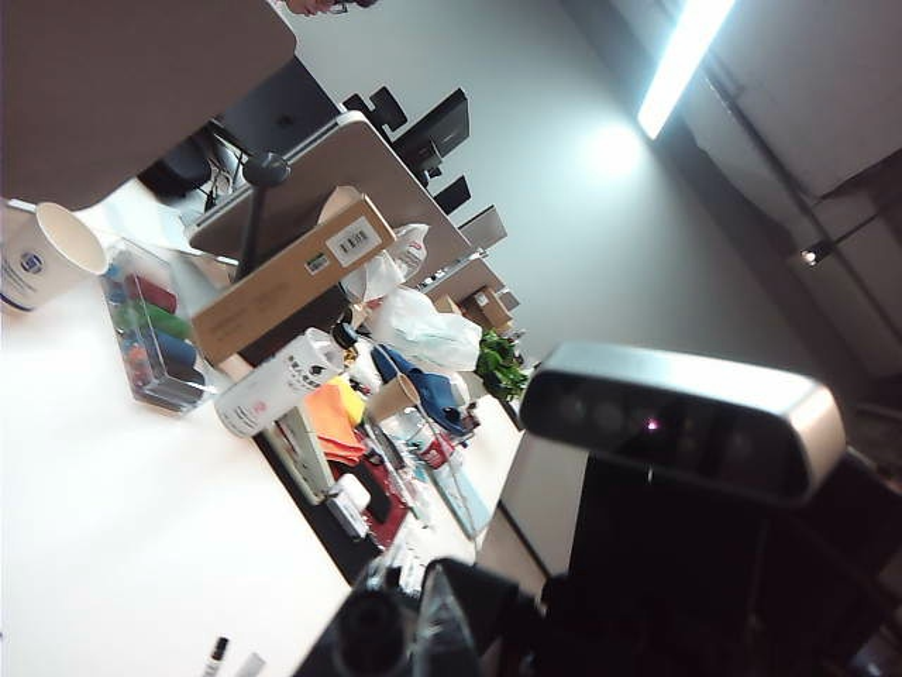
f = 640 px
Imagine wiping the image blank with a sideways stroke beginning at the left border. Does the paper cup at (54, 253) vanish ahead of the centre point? yes
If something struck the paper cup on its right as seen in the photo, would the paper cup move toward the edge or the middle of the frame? the edge
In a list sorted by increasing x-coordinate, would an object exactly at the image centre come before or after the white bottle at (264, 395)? after
